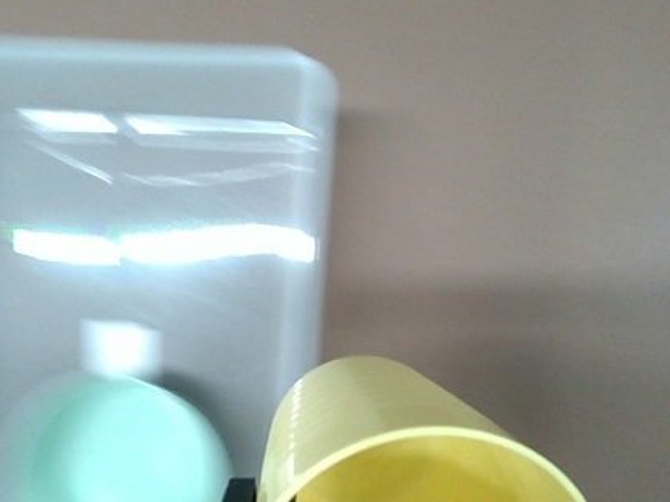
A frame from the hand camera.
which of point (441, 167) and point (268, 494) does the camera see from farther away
I think point (441, 167).
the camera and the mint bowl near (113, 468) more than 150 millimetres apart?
yes
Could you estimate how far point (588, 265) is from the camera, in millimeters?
I'd say 382 millimetres.
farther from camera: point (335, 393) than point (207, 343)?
no
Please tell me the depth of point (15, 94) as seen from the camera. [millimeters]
Somewhere near 355 millimetres.
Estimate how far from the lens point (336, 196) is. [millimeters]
383 millimetres.
